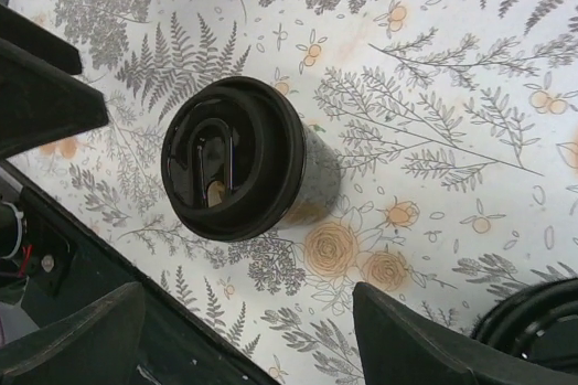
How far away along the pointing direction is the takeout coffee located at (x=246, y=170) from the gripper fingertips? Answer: Around 85 millimeters to go.
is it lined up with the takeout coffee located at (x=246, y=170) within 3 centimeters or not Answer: Yep.
